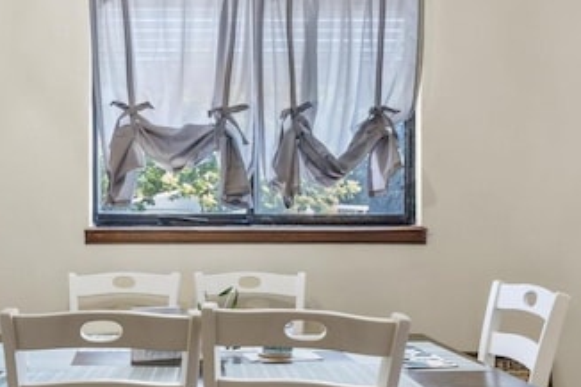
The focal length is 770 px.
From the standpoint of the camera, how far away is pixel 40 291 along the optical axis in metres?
3.04

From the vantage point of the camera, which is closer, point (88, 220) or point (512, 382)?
point (512, 382)

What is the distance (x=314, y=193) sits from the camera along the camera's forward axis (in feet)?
10.6

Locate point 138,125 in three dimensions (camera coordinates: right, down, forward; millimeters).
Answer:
(-615, -272, 3083)

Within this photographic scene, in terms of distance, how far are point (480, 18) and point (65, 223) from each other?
1874 mm

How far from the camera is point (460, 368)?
6.93ft

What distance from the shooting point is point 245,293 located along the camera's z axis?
117 inches

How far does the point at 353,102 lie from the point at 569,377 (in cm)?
141

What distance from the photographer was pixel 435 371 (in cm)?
206

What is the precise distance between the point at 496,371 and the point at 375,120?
4.32 ft

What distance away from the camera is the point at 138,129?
3.08 meters

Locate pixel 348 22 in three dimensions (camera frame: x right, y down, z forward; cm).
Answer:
(23, -69, 316)

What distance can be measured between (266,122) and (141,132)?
0.51 m

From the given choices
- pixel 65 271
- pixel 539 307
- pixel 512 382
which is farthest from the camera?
pixel 65 271

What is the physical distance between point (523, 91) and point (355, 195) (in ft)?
2.59

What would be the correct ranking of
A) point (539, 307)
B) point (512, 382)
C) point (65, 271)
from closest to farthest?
point (512, 382)
point (539, 307)
point (65, 271)

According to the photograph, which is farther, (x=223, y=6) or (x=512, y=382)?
(x=223, y=6)

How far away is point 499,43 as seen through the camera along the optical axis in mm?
3216

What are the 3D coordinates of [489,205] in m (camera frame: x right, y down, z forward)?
(0.80, 0.05, 3.18)

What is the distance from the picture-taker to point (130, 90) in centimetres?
310

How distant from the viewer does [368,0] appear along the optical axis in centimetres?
317

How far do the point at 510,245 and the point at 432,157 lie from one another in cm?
48
